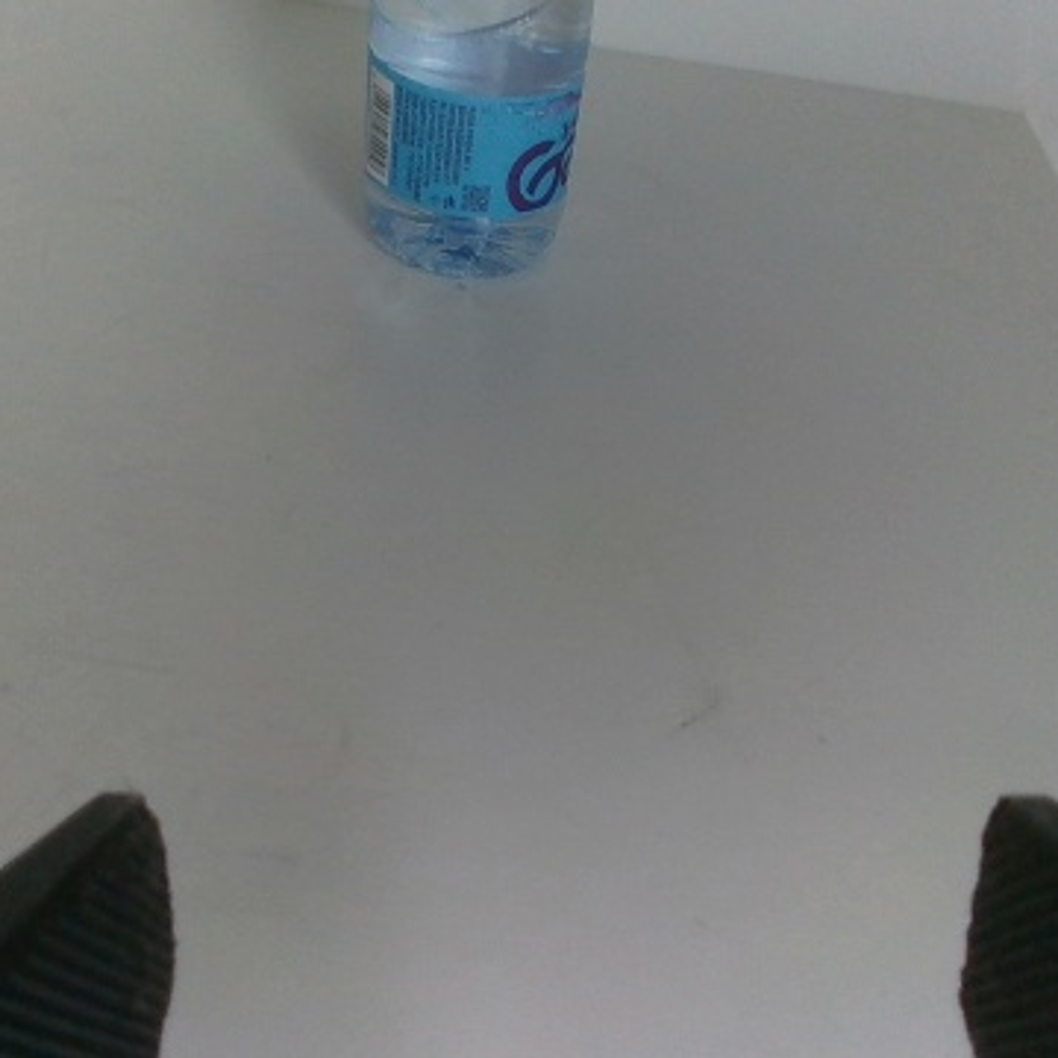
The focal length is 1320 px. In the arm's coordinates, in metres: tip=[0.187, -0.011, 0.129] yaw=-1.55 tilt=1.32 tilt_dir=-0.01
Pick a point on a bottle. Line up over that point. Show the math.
Bottle: at (480, 60)
Spot straight below the gripper: below the picture
Offset right in the picture ≈ -0.013 m
Offset up in the picture ≈ 0.310 m
Picture right, in the arm's axes = (cos(yaw), sin(yaw)) = (cos(-1.55), sin(-1.55)) = (0.021, -1.000)
Picture up, in the arm's axes = (-sin(yaw), cos(yaw)) = (1.000, 0.021)
Move = offset right × picture right + offset up × picture up = -0.013 × (0.021, -1.000) + 0.310 × (1.000, 0.021) = (0.310, 0.020) m
Target = tip + move = (0.187, -0.011) + (0.310, 0.020) = (0.497, 0.009) m
Distance to move = √(0.310² + 0.020²) = 0.311 m
Lined up before moving (within 0.02 m)? 0.311 ≥ 0.02, so no
